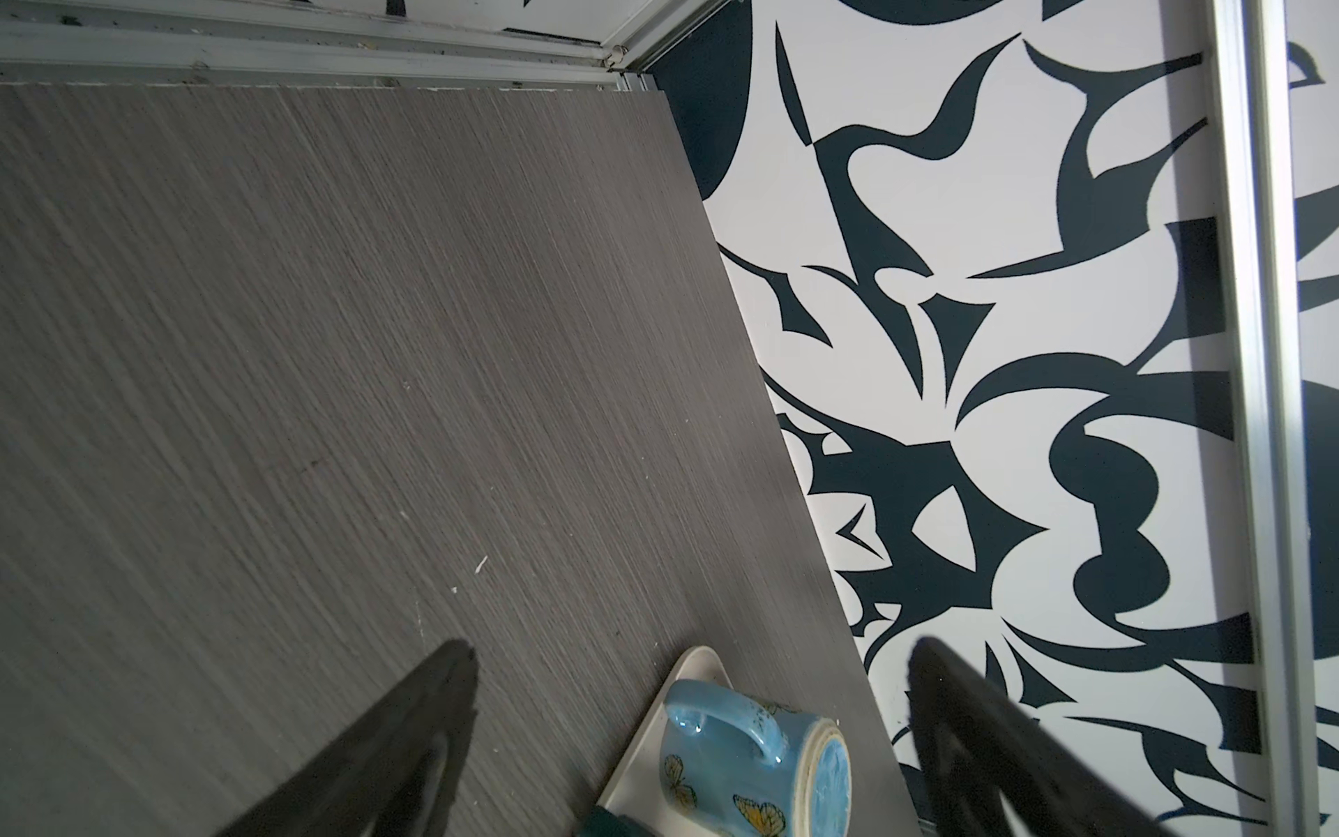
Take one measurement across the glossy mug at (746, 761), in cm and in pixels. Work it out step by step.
Real size ≈ 13.6 cm
Opposite edges: (660, 754), (849, 770)
Size in pixels = √((849 − 660)² + (770 − 754)²) = 190 px
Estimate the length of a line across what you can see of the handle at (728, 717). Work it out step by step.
Real size ≈ 8.3 cm
Opposite edges: (667, 695), (784, 738)
Size in pixels = √((784 − 667)² + (738 − 695)²) = 125 px
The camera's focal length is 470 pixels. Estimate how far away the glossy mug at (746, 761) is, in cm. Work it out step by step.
Depth = focal length × real size / size in pixels = 470 × 13.6 / 190 = 33.6 cm
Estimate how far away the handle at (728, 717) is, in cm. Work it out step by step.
Depth = focal length × real size / size in pixels = 470 × 8.3 / 125 = 31.2 cm
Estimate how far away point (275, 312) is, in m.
0.21
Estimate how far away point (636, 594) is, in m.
0.36
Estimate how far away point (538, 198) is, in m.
0.34
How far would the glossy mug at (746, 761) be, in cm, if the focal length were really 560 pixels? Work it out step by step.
Depth = focal length × real size / size in pixels = 560 × 13.6 / 190 = 40.1 cm
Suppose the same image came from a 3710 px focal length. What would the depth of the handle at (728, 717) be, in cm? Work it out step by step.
Depth = focal length × real size / size in pixels = 3710 × 8.3 / 125 = 246.3 cm
